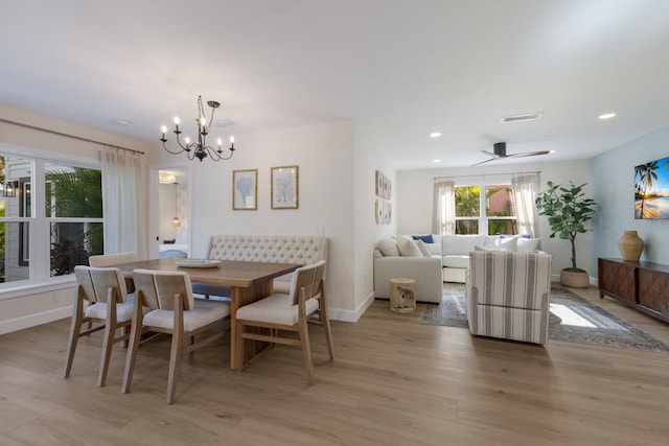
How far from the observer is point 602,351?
264 cm

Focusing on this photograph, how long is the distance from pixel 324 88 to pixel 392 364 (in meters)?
2.54

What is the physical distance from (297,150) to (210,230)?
1777 millimetres

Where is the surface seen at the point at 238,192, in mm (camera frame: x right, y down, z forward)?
(-1366, -433, 4121)

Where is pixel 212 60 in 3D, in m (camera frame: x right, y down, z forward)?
(-0.95, -1.27, 2.25)

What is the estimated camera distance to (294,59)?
2.24 metres

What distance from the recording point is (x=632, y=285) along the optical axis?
365cm

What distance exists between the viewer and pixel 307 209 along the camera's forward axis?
3770 mm

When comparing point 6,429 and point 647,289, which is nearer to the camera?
point 6,429

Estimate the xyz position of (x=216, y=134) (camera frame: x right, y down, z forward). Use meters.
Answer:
(-1.67, -1.26, 4.09)

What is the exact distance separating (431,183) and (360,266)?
399 cm

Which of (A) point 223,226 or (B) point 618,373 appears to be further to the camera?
(A) point 223,226

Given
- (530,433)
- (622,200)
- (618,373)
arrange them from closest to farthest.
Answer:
1. (530,433)
2. (618,373)
3. (622,200)

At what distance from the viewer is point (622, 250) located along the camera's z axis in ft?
13.6

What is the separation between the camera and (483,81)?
102 inches

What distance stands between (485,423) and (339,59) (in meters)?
2.67

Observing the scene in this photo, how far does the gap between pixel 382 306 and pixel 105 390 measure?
309 centimetres

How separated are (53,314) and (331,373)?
11.8 ft

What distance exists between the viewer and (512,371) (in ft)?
7.56

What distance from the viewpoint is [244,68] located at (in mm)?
2381

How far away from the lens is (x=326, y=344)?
2781 mm

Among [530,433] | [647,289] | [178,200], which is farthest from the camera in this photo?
[178,200]

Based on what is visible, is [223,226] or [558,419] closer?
[558,419]
